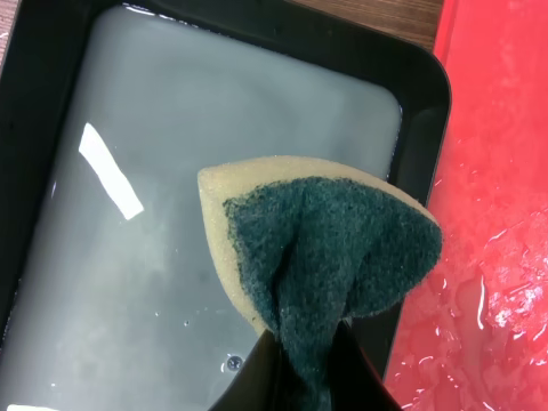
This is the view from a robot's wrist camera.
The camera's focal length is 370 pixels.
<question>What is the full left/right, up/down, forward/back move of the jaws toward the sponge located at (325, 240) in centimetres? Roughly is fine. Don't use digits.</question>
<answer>Zero centimetres to the right, three centimetres up and zero centimetres back.</answer>
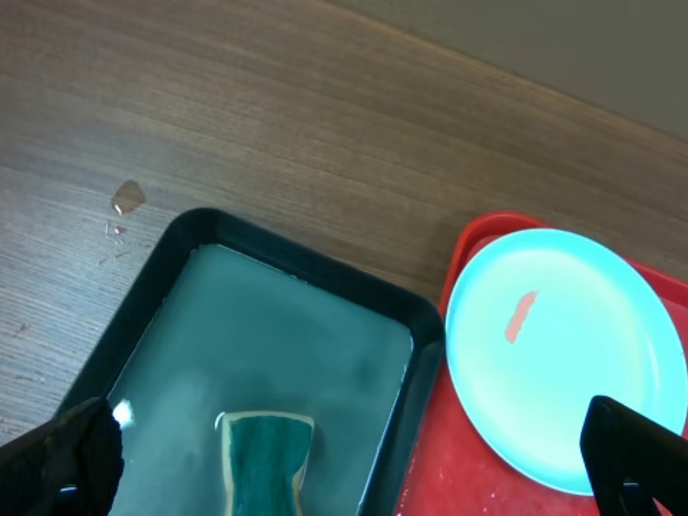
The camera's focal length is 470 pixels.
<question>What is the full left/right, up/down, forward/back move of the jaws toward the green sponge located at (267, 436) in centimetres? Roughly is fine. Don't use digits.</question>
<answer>Five centimetres to the left, fourteen centimetres down and thirteen centimetres forward.</answer>
